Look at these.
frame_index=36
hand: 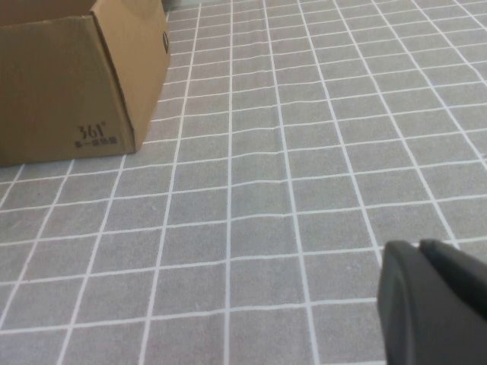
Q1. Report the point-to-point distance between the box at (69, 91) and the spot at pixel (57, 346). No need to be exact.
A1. Roughly 20 centimetres.

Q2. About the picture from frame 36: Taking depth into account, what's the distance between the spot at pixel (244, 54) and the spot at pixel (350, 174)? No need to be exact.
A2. My estimate is 26 centimetres.

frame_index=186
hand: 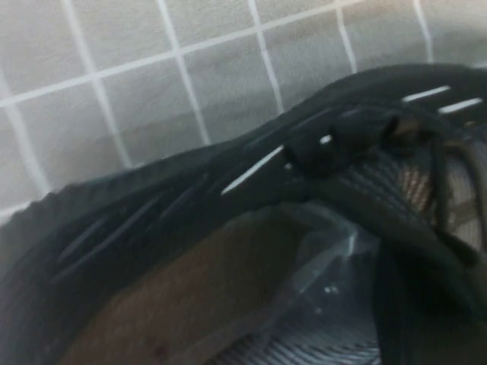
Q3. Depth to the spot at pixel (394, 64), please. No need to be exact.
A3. 23 centimetres, roughly.

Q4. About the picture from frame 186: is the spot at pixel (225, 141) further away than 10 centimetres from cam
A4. yes

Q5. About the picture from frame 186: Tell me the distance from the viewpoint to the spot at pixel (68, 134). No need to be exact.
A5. About 21 centimetres from the camera.

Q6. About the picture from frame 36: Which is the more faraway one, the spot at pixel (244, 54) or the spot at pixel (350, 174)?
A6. I think the spot at pixel (244, 54).

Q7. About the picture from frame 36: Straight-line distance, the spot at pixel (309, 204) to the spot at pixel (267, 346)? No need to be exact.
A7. ~12 centimetres

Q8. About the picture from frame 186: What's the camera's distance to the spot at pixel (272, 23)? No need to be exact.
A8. Roughly 22 centimetres from the viewpoint.

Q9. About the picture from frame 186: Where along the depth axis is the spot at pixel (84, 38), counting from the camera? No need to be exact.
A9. About 21 centimetres.

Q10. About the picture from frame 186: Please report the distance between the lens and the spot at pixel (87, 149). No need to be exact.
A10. 22 centimetres, roughly.

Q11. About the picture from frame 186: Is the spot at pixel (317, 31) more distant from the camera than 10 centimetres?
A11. yes

